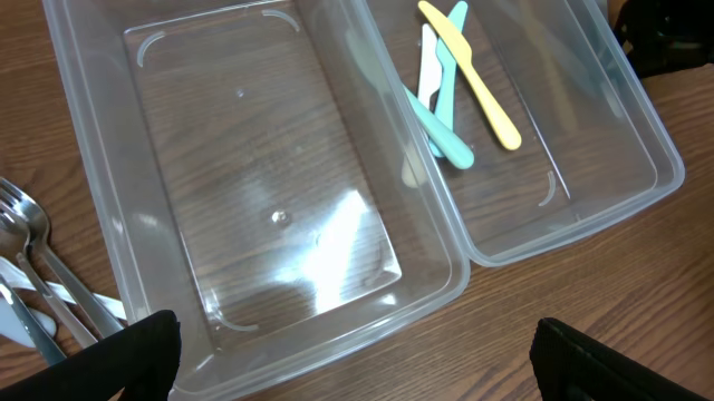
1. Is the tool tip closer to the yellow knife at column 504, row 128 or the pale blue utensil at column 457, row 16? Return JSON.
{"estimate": "yellow knife"}
